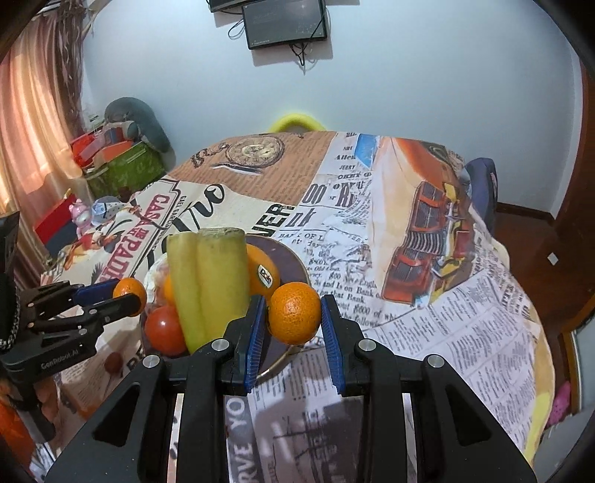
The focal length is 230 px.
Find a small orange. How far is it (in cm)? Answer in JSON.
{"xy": [294, 311], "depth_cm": 10.3}
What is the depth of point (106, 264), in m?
0.28
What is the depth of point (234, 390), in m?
0.07
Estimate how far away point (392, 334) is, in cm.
18.3
